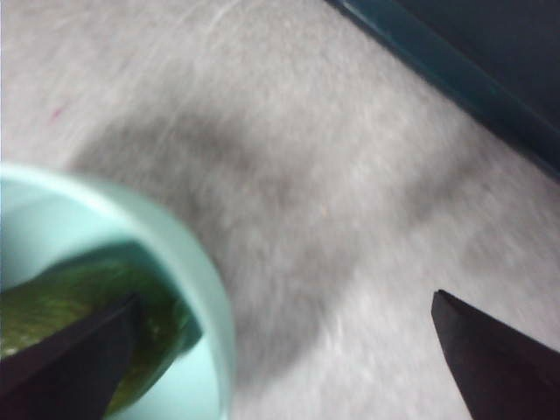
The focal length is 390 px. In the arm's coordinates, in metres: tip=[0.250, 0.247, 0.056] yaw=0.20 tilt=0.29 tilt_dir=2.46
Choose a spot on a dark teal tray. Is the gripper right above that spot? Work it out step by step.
Dark teal tray: at (472, 61)
Spot straight below the gripper: (303, 275)
Error right in the image ≈ 0.053 m
Error up in the image ≈ 0.076 m
Image right, in the arm's axes = (cos(yaw), sin(yaw)) = (cos(0.20), sin(0.20)) = (0.980, 0.199)
Image up, in the arm's axes = (-sin(yaw), cos(yaw)) = (-0.199, 0.980)
Move = error right * image right + error up * image up = 0.053 * (0.980, 0.199) + 0.076 * (-0.199, 0.980) = (0.037, 0.085) m
New position = tip + move = (0.250, 0.247) + (0.037, 0.085) = (0.287, 0.332) m
Length of the move = sqrt(0.037^2 + 0.085^2) = 0.093 m
Lined up (within 0.02 m)? 0.093 >= 0.02, so no
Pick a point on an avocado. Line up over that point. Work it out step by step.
Avocado: at (80, 310)
Spot straight below the gripper: (303, 275)
Error right in the image ≈ -0.058 m
Error up in the image ≈ 0.002 m
Image right, in the arm's axes = (cos(yaw), sin(yaw)) = (cos(0.20), sin(0.20)) = (0.980, 0.199)
Image up, in the arm's axes = (-sin(yaw), cos(yaw)) = (-0.199, 0.980)
Move = error right * image right + error up * image up = -0.058 * (0.980, 0.199) + 0.002 * (-0.199, 0.980) = (-0.057, -0.010) m
New position = tip + move = (0.250, 0.247) + (-0.057, -0.010) = (0.193, 0.237) m
Length of the move = sqrt((-0.057)^2 + (-0.010)^2) = 0.058 m
Already lined up (within 0.02 m)? 0.058 >= 0.02, so no
